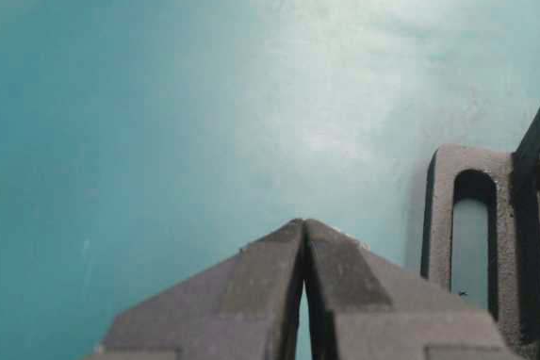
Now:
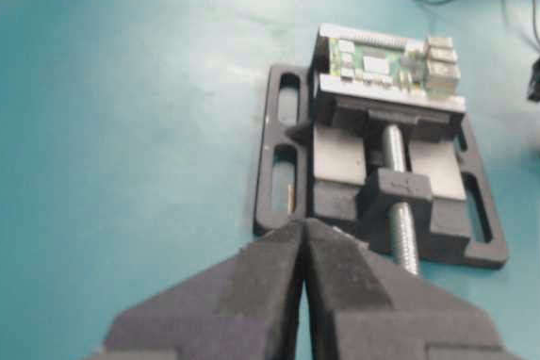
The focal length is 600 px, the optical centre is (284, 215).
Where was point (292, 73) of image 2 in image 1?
[479, 172]
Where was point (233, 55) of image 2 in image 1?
[362, 124]
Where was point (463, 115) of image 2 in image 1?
out of view
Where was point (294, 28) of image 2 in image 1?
[474, 53]
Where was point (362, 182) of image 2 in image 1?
out of view
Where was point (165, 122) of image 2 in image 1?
hidden
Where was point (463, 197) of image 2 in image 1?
out of view
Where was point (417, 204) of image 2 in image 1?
out of view
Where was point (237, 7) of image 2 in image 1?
[372, 11]
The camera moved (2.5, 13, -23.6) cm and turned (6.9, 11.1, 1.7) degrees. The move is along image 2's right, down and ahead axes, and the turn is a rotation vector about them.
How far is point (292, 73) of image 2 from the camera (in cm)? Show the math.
Match in image 1: (479, 172)
Lens distortion: small
Corrected for the turn = (479, 172) rotated by (-6.9, -11.1, -1.7) degrees = (356, 241)
Shift in y = 241 - 73 = 168 px
Pixels from centre = 241 - 215 = 26 px
Depth = (focal length × move down - pixels from centre × move ahead) / shift = (600 × 13 - 26 × (-23.6)) / 168 = (7800 - (-613.6)) / 168 = 8413.6 / 168 = 50.1 cm
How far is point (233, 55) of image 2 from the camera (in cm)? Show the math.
Match in image 1: (362, 124)
Lens distortion: small
Corrected for the turn = (362, 124) rotated by (-6.9, -11.1, -1.7) degrees = (243, 197)
Shift in y = 197 - 55 = 142 px
Pixels from centre = 197 - 215 = -18 px
Depth = (focal length × move down - pixels from centre × move ahead) / shift = (600 × 13 - (-18) × (-23.6)) / 142 = (7800 - 424.8) / 142 = 7375.2 / 142 = 51.9 cm
